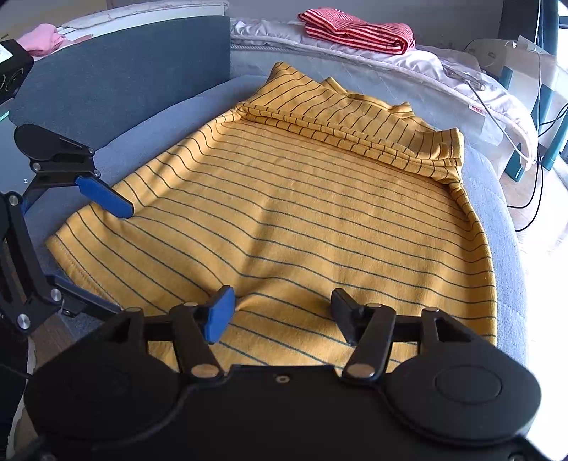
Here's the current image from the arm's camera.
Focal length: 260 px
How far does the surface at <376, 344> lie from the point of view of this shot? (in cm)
About 6.8 centimetres.

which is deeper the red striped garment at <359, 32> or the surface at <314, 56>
The surface at <314, 56>.

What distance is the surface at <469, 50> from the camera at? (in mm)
About 1049 millimetres.

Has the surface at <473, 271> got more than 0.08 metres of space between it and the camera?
Yes.

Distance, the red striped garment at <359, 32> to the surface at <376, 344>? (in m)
About 0.490 metres.

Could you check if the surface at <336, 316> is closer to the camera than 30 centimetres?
Yes.

